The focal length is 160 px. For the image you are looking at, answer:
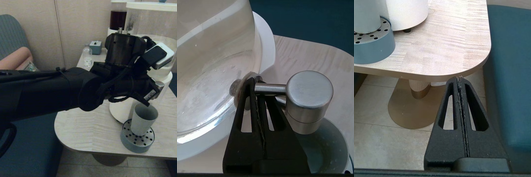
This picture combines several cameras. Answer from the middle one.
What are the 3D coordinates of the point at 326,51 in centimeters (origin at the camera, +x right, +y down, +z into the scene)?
(15.1, -9.4, 43.4)

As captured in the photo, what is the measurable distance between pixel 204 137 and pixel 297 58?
366 mm

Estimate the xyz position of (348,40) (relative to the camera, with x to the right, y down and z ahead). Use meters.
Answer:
(0.361, -0.212, 0.776)

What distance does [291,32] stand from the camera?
2.876 ft

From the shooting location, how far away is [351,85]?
37.1cm

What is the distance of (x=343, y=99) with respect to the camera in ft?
1.18

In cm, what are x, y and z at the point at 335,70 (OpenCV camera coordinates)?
(16.0, -4.0, 39.8)

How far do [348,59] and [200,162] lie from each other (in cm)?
42.2

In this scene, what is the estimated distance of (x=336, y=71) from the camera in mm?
397

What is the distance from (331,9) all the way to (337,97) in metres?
0.72

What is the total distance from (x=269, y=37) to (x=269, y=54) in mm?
22

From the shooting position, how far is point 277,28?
92.3 cm

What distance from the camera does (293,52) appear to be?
458 millimetres

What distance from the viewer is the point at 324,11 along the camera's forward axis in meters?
0.91

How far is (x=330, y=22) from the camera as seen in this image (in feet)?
2.81

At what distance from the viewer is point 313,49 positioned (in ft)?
1.47
